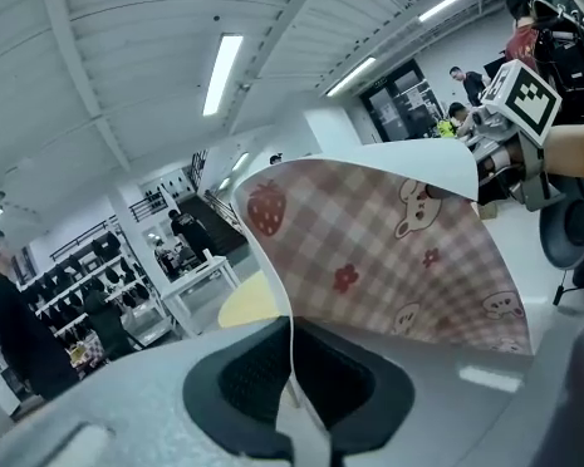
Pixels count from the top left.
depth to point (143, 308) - 2.1 meters
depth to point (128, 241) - 2.6 meters
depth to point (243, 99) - 2.6 meters
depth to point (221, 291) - 3.5 meters
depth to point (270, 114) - 4.0 meters
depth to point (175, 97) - 1.9 meters
